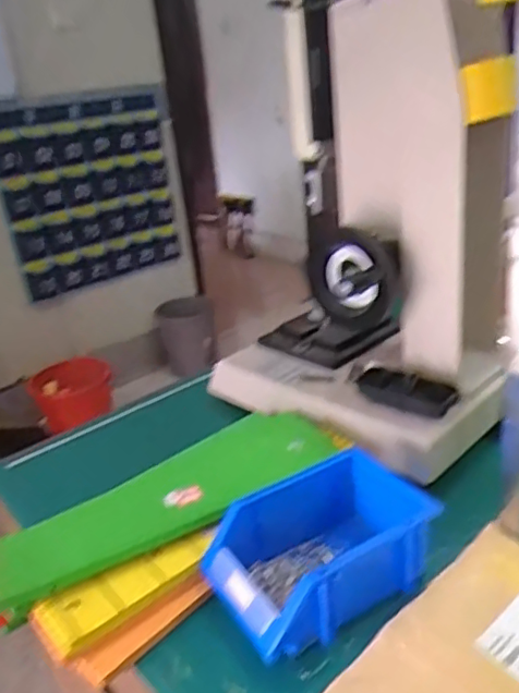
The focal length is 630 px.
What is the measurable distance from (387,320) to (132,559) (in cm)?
46.4

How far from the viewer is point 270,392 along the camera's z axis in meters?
0.833

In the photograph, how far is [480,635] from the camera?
50.1 cm

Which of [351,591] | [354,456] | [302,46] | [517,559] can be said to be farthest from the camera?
[302,46]

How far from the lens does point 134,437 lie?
1000 millimetres

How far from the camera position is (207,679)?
502 millimetres

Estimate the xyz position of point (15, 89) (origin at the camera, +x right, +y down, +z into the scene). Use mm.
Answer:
(-955, -1007, 2481)

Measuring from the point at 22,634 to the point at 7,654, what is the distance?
50mm

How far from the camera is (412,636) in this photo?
1.633 ft

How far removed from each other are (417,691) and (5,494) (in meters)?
0.671

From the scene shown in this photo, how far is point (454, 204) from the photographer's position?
0.642 meters

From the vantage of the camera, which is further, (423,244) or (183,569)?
(423,244)

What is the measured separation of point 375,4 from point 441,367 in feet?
1.303

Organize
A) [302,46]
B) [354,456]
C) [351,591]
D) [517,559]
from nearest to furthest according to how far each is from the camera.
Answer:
[351,591], [517,559], [354,456], [302,46]

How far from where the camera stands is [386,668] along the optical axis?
1.572ft

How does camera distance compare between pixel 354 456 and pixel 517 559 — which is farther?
pixel 354 456

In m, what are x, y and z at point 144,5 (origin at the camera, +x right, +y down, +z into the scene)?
(-0.449, -1.331, 2.449)

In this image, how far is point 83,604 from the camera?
0.548 m

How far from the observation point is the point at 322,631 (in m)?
0.504

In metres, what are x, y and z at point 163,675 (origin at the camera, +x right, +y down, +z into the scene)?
(-0.076, 0.259, 0.506)

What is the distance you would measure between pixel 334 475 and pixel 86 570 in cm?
24.4

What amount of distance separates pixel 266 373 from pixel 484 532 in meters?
0.341

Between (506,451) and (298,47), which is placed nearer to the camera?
(506,451)
